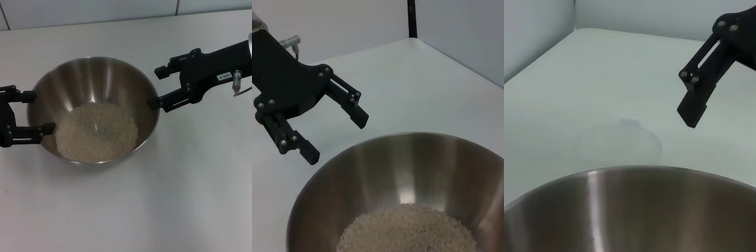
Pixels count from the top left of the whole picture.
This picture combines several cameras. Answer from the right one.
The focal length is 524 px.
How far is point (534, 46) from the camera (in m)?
0.785
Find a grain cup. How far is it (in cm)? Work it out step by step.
Location: (617, 144)
Edge pixels: (574, 144), (659, 140)
Span in pixels = √((659 − 574)² + (144 − 140)²) = 85 px
Physical span ≈ 9.2 cm
Distance = focal length × physical span ÷ span in pixels = 524 × 9.2 ÷ 85 = 56.7 cm
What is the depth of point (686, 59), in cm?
75.7
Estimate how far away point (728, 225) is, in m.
0.359
